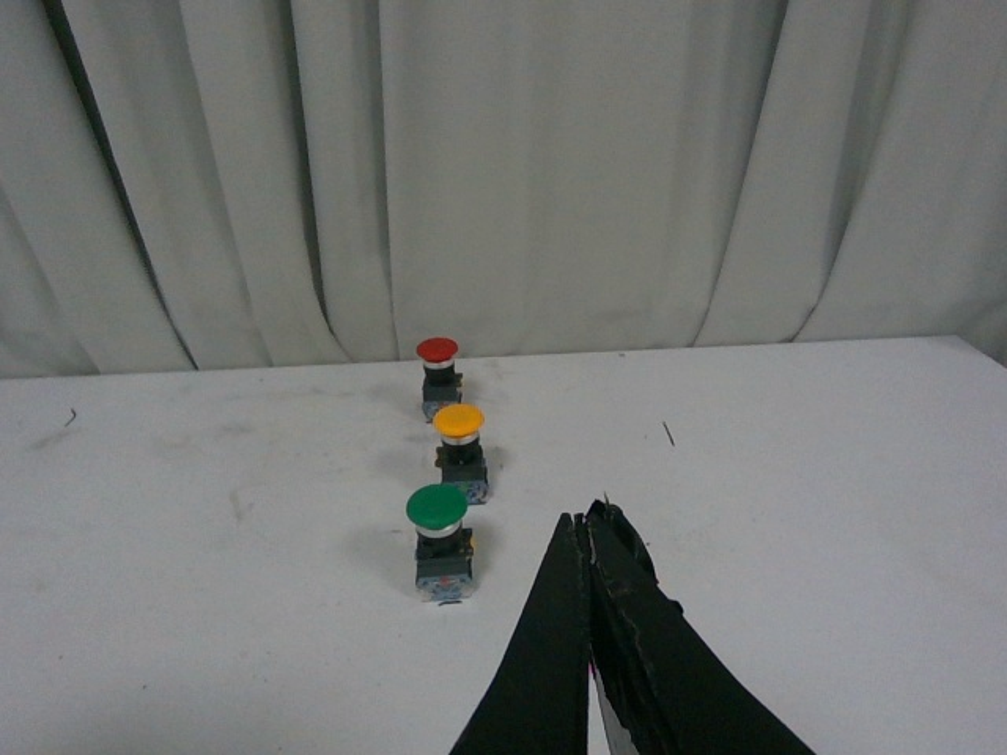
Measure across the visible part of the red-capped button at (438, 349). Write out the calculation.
True size ≈ 3.7 cm
Opposite edges: (416, 349), (457, 349)
Size in pixels = 457 - 416 = 41 px
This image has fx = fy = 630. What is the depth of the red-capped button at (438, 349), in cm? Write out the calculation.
Distance = focal length * true size / size in pixels = 630 * 3.7 / 41 = 56.9 cm
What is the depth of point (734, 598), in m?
0.413
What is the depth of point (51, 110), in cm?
52.9
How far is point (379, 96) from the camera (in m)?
0.541
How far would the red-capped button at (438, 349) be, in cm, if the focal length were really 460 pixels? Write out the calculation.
Distance = focal length * true size / size in pixels = 460 * 3.7 / 41 = 41.5 cm
